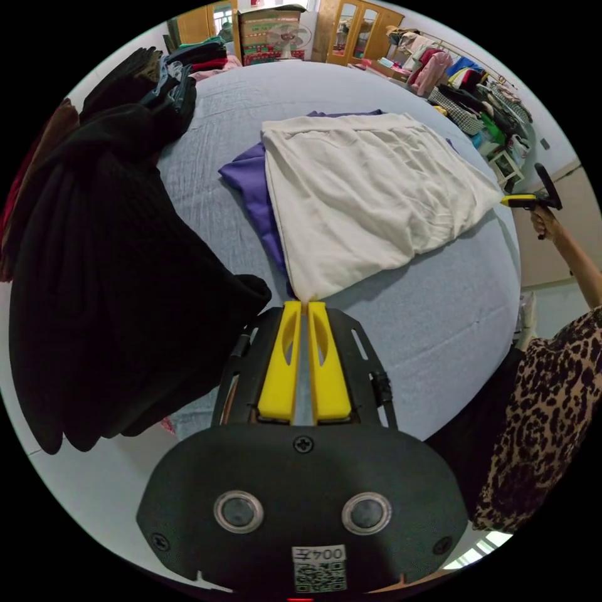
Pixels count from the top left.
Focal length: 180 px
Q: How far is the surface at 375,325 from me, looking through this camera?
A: 20.8cm
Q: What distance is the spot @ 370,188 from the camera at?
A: 21.9cm
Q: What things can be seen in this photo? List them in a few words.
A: Bed, folded clothes, gripper, fan, clothes rack, person's arm
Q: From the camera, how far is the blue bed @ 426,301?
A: 21.3cm
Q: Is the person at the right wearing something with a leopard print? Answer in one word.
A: Yes
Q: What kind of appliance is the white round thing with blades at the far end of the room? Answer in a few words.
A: An electric fan
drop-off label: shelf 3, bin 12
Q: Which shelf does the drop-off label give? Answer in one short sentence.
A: The label gives shelf 3.
